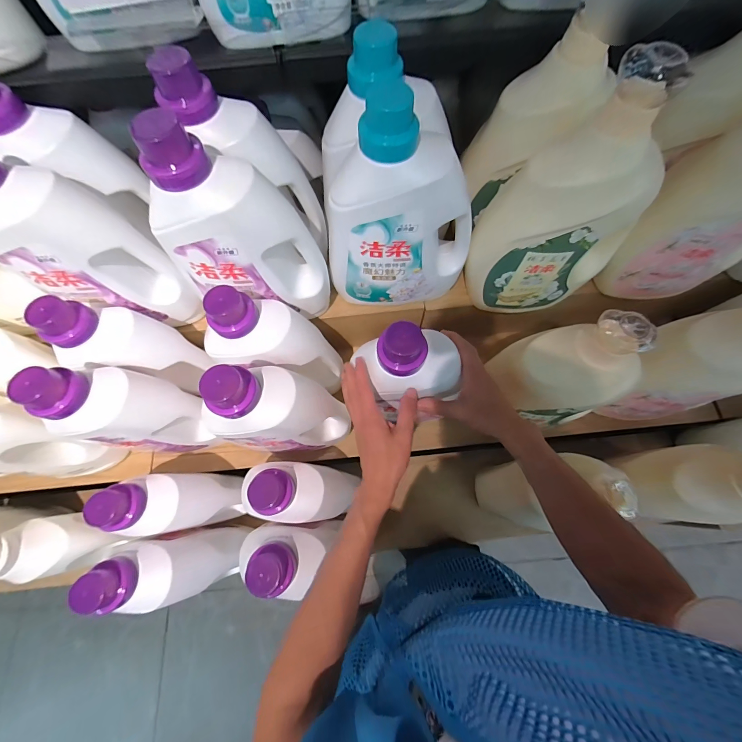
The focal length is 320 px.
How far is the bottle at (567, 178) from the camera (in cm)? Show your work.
Edges: (689, 72), (474, 304)
True size ≈ 44.7 cm
Size in the image = √((689 - 474)² + (304 - 72)²) = 316 px
Depth = focal length × true size / size in the image = 320 × 44.7 / 316 = 45.3 cm
